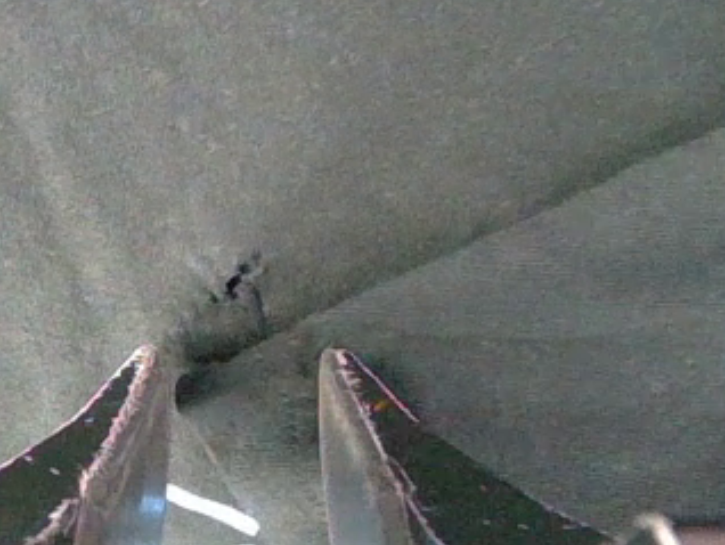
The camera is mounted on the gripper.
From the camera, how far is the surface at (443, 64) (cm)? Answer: 13.4cm
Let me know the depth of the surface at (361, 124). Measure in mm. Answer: 138mm
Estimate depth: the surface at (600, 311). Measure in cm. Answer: 14.9cm
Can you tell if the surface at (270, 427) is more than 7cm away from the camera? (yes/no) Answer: yes
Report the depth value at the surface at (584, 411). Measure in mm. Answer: 156mm
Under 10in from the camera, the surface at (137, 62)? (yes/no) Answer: yes
